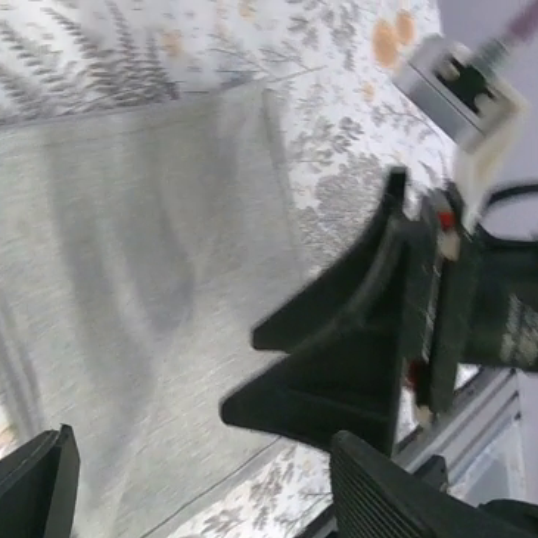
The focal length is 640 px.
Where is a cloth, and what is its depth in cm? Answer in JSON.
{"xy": [120, 221], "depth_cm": 36.5}
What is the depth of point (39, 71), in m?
0.33
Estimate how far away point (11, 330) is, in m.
0.32
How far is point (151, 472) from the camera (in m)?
0.39
